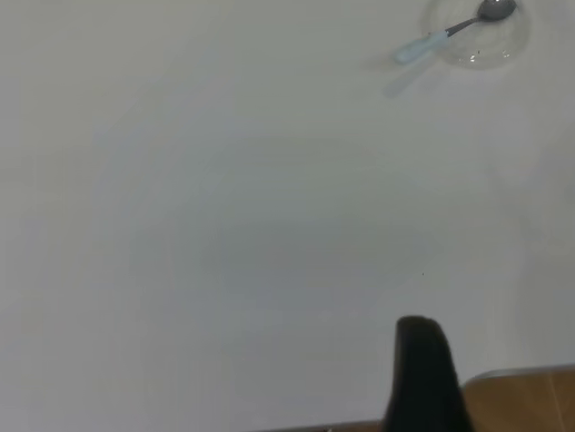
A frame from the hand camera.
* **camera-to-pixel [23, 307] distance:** 49.2 cm.
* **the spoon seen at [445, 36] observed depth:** 57.3 cm.
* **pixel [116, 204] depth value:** 52.3 cm.
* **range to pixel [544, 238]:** 49.3 cm.
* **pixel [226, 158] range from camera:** 53.5 cm.
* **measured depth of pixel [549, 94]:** 54.5 cm.
